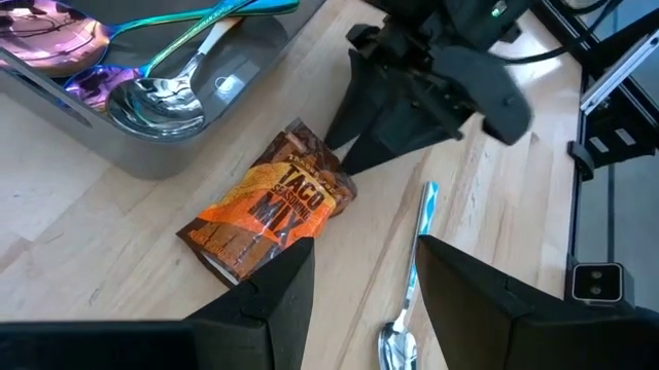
**Question:** If the jaws kept going straight ahead, would they pass within 2.1 cm of the packet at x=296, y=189?
**Answer:** No.

**Question:** How far ahead of your fingertips is the packet, counting only the way the gripper faces in cm?
**Answer:** About 11.5 cm.

